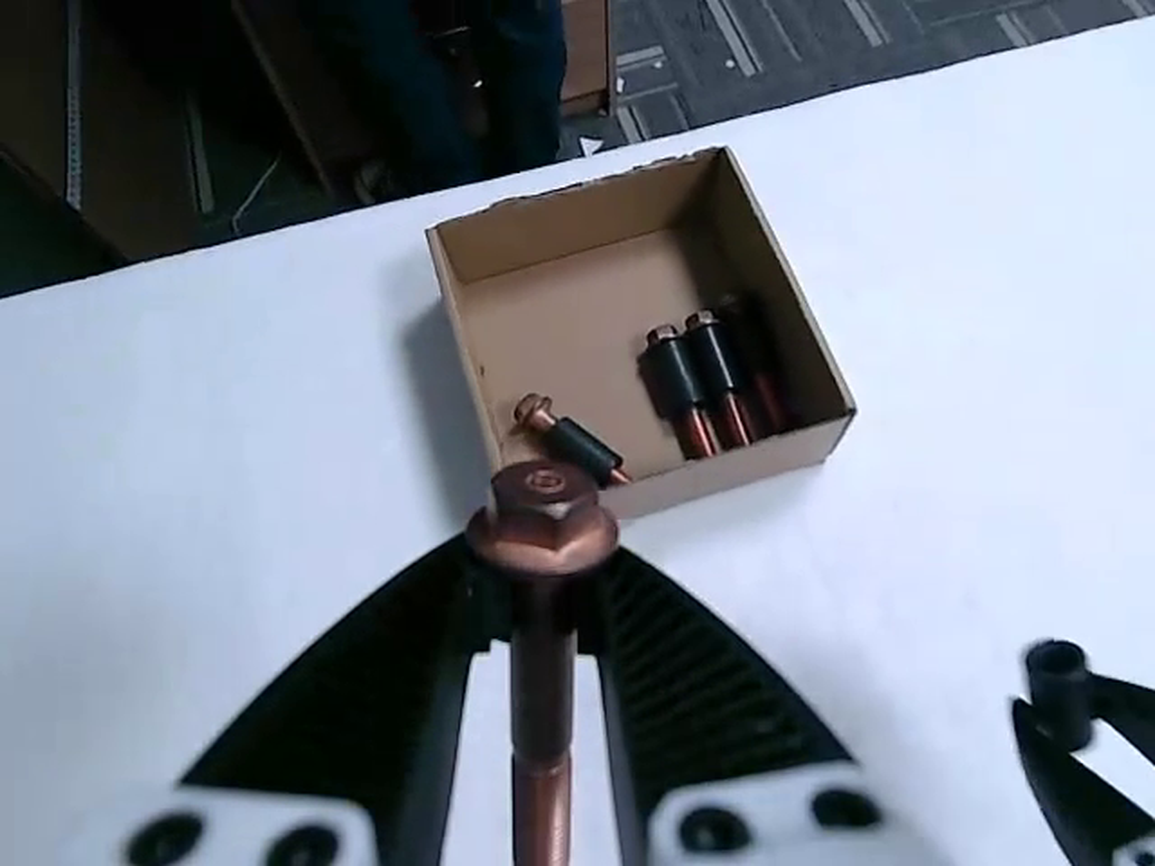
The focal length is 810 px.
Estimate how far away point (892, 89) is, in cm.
46.3
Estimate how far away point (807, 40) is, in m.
1.454
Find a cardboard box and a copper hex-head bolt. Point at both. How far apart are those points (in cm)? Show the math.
Cardboard box: pixel (560, 278), depth ≈ 42.8 cm
Copper hex-head bolt: pixel (544, 531), depth ≈ 12.0 cm
Offset across the image ≈ 9.6 cm
Depth offset = 42.8 - 12.0 = 30.8 cm
Straight-line distance = sqrt(offset across the image^2 + depth offset^2) = sqrt(9.6^2 + 30.8^2) = 32.3 cm
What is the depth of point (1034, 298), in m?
0.409
